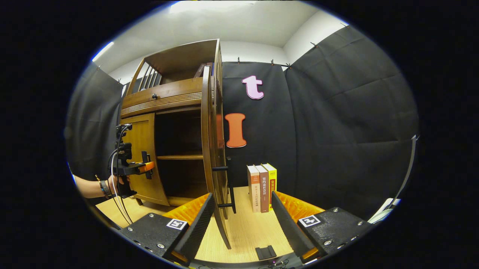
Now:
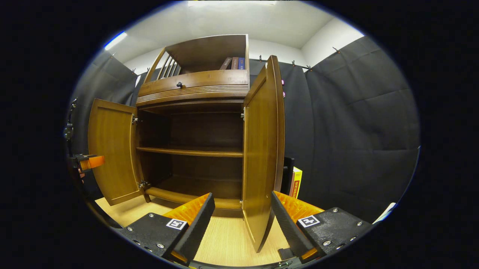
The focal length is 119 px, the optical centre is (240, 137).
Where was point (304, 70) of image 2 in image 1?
[284, 68]
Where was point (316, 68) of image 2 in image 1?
[295, 65]
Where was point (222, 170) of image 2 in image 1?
[204, 173]
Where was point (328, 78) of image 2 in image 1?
[306, 74]
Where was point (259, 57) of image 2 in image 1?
[238, 59]
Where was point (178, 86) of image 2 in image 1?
[153, 97]
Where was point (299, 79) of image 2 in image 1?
[278, 77]
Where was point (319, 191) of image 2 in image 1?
[306, 188]
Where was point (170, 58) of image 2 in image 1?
[150, 68]
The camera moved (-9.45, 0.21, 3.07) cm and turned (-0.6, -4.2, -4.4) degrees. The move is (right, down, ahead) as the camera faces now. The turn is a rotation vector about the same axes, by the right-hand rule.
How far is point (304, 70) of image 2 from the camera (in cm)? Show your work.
In image 1: (284, 68)
Lens distortion: too large to triangulate
Depth by eye ≈ 109.1 cm
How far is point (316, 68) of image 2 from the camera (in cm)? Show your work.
In image 1: (295, 65)
Lens distortion: too large to triangulate
Depth by eye ≈ 90.9 cm
